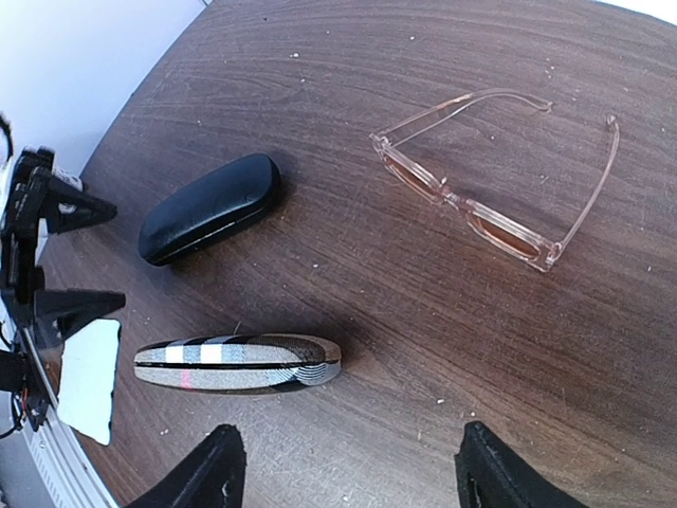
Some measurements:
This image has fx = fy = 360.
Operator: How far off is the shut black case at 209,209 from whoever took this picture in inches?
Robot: Approx. 11.1 inches.
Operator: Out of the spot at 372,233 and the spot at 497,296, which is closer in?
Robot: The spot at 497,296.
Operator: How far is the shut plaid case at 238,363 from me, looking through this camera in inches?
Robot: Approx. 7.4 inches.
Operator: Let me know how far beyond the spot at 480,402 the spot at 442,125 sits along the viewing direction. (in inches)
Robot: Approx. 3.0 inches.
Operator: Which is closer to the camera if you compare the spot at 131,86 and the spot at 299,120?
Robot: The spot at 299,120.
